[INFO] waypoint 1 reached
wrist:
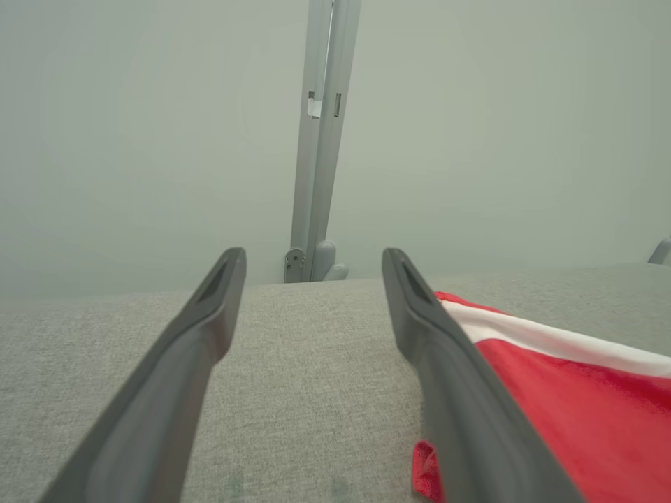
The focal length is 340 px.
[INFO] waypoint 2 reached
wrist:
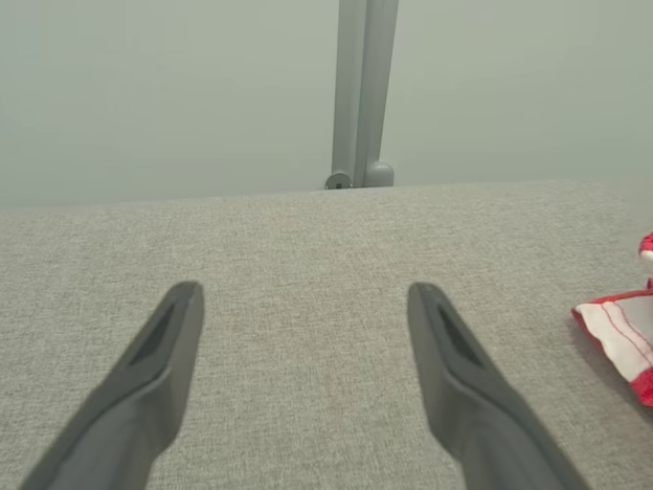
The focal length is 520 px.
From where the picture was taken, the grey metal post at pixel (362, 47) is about 62cm away.
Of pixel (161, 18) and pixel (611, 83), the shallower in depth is pixel (161, 18).
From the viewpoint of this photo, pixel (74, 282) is 26cm away.
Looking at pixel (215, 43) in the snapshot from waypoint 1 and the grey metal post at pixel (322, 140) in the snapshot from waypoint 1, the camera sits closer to pixel (215, 43) in the snapshot from waypoint 1.
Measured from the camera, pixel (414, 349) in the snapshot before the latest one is 9cm away.
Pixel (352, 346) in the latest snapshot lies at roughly 23cm from the camera.
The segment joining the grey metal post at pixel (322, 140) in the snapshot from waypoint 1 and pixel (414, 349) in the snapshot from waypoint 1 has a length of 50cm.
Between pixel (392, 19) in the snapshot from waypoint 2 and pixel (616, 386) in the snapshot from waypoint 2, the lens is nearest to pixel (616, 386) in the snapshot from waypoint 2.
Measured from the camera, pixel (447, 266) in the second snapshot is 29cm away.
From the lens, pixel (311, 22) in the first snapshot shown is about 44cm away.
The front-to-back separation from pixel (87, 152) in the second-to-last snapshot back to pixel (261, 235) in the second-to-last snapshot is 15cm.
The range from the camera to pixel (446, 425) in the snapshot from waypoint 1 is 7cm.
